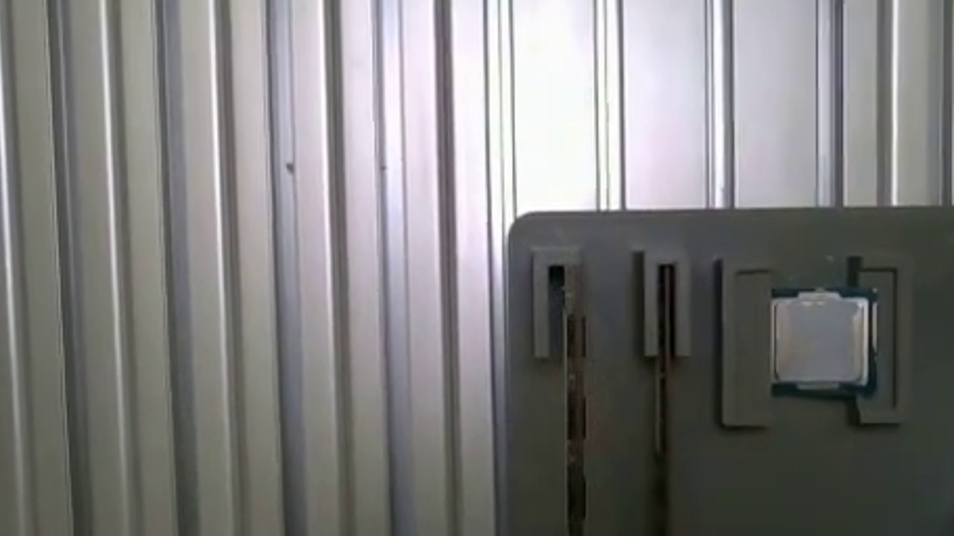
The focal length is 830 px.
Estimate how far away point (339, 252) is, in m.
0.299
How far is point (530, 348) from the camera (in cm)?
28.9
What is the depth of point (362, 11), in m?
0.293
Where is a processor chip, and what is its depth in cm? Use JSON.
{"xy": [823, 327], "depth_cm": 28.0}
